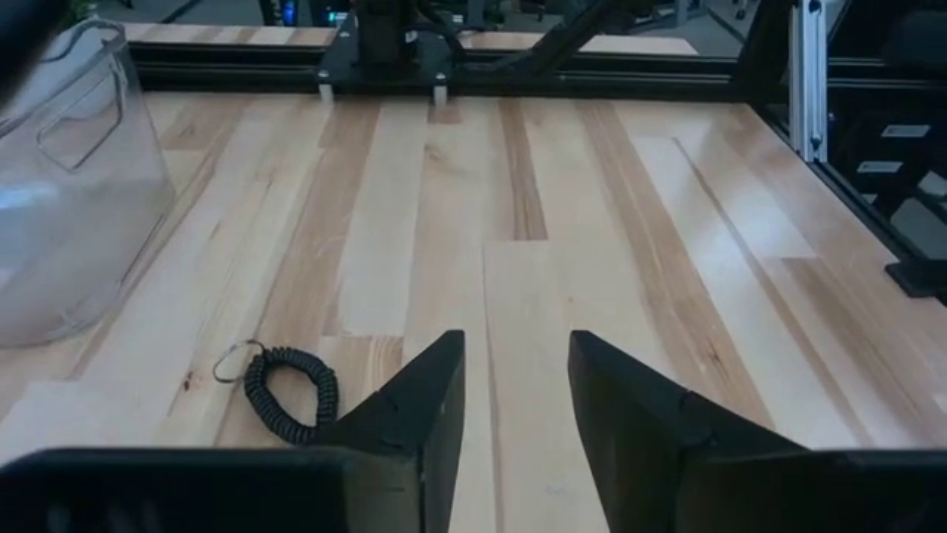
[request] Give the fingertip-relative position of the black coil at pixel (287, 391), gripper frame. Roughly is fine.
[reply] left by 10 cm, then down by 8 cm, then forward by 10 cm
